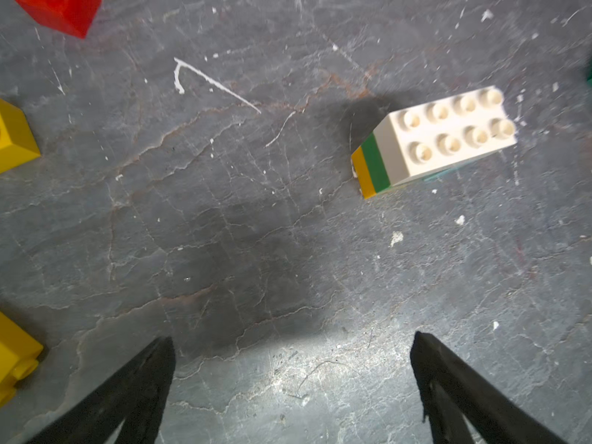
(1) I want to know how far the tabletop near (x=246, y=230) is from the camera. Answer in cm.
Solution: Its depth is about 16.5 centimeters.
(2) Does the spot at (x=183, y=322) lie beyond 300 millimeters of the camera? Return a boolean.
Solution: false
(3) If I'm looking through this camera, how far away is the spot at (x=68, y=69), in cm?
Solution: It's about 16.1 centimeters away.
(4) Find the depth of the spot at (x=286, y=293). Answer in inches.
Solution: It's roughly 6.5 inches from the lens.
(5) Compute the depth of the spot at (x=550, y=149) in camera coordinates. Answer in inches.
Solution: Roughly 7.8 inches.
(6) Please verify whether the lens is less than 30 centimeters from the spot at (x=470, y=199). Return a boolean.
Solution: true
